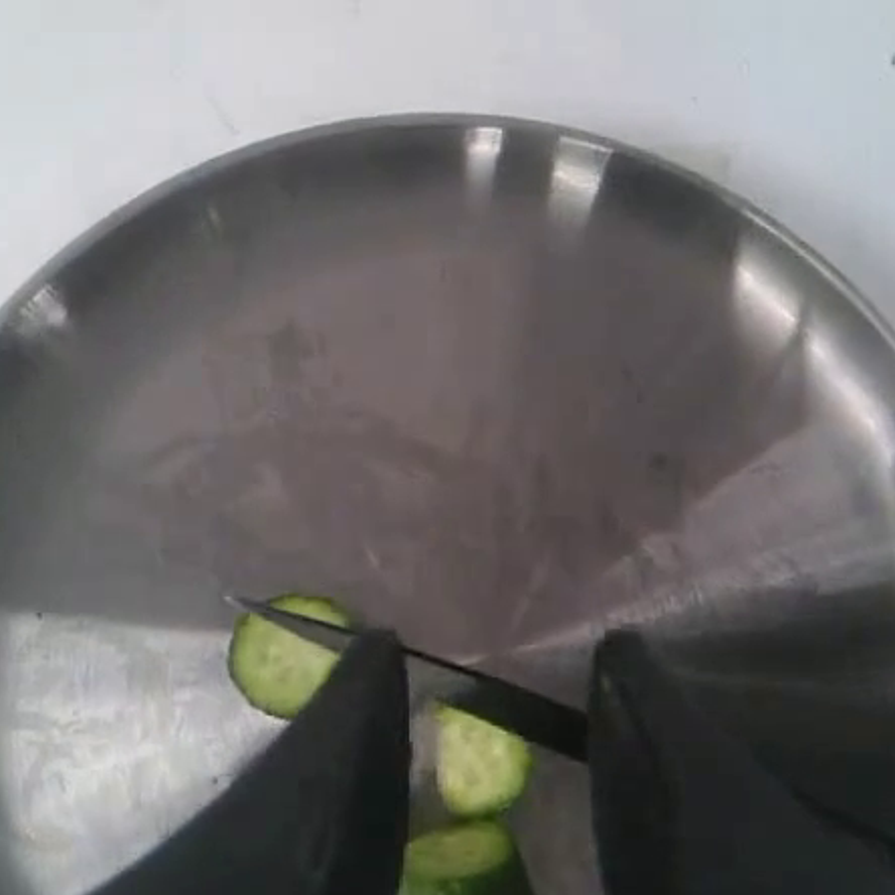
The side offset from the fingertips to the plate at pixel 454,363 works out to 1.0 cm left.
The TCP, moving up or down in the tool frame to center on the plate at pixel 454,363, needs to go 0.3 cm up.
